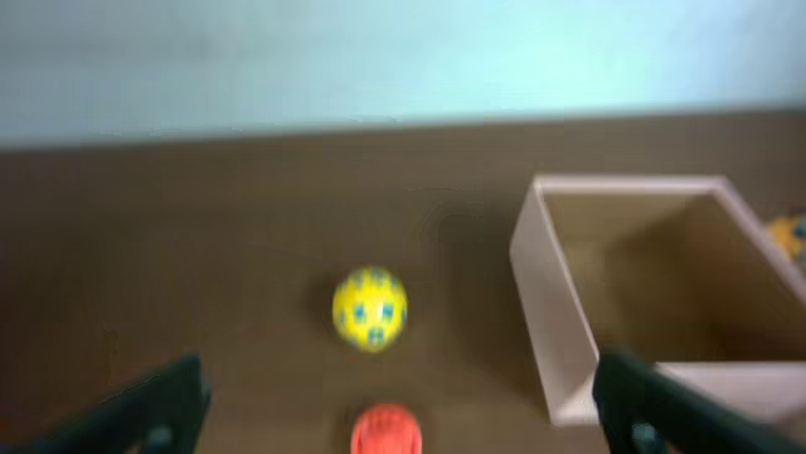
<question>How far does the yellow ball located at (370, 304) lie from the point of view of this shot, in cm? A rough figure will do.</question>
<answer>About 34 cm</answer>
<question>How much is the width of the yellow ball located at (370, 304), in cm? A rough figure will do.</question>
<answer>About 7 cm</answer>
